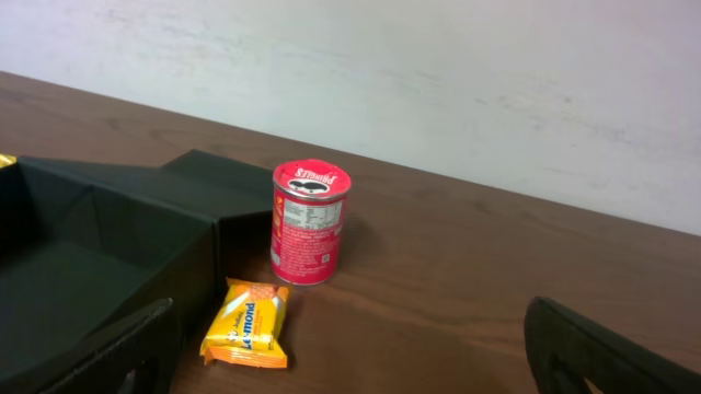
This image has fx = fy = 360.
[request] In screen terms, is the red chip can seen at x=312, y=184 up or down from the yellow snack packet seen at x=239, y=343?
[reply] Up.
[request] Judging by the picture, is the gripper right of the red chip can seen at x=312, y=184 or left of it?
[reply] Right.
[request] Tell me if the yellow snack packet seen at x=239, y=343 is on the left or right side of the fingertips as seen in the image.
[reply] Left.
